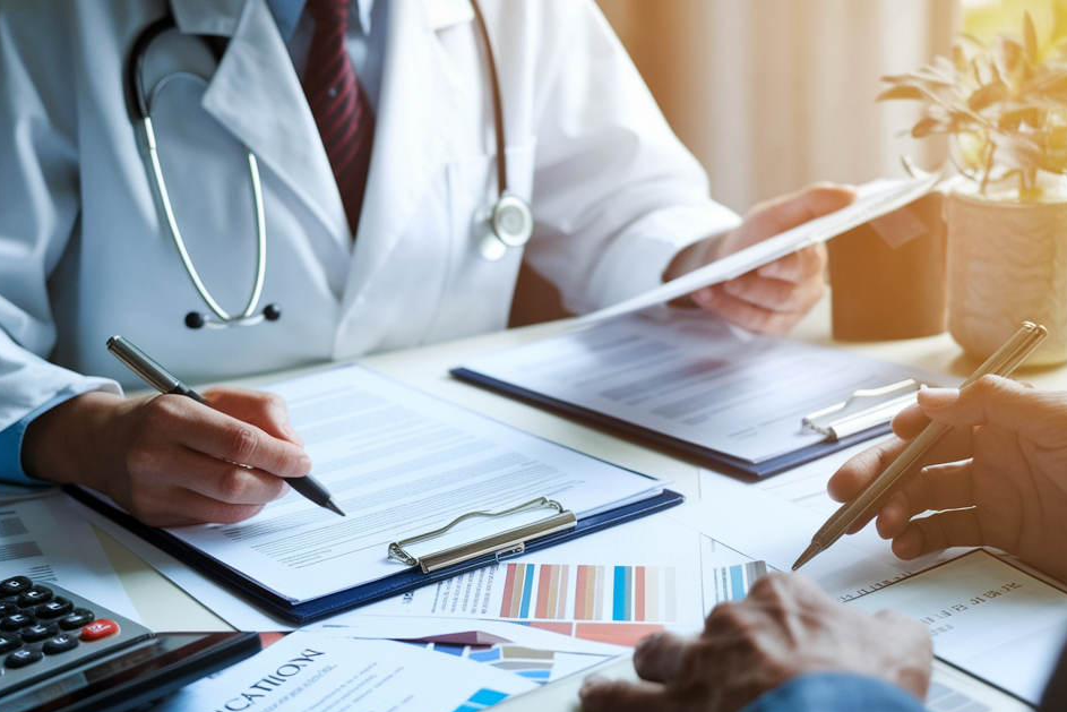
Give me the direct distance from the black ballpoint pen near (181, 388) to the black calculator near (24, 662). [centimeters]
22.8
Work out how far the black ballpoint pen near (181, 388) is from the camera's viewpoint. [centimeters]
81.7
